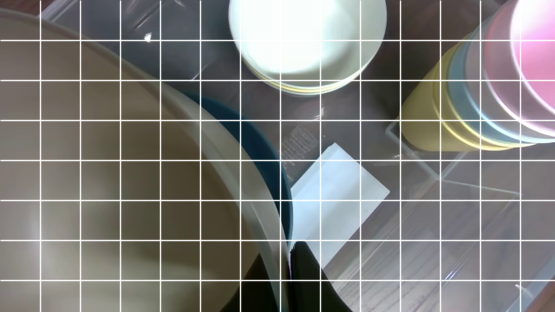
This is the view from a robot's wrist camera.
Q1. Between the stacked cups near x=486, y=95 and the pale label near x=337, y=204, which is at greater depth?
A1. the pale label

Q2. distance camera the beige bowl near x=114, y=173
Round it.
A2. about 0.13 m

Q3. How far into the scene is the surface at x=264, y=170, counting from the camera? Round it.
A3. about 0.20 m

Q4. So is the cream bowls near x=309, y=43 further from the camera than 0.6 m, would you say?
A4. nope

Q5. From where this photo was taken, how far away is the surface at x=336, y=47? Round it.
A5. about 0.26 m

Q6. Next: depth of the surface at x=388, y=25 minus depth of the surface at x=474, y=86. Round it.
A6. about 0.15 m

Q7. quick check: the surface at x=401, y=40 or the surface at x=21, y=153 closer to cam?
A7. the surface at x=21, y=153

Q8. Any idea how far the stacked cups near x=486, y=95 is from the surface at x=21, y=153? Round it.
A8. about 0.22 m

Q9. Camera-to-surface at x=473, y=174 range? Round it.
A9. about 0.28 m

